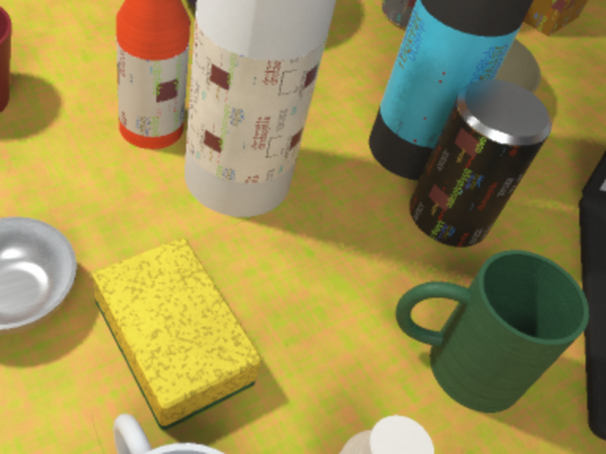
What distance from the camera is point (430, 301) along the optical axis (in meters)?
0.53

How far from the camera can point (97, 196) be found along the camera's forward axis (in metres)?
0.53

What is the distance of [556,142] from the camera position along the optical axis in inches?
26.17

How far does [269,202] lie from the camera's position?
0.54 meters

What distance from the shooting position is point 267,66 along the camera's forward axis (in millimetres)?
427

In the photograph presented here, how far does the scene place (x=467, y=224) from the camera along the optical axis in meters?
0.54

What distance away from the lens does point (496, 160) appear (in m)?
0.48

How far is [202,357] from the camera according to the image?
1.393ft

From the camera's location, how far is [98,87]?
60.5 cm
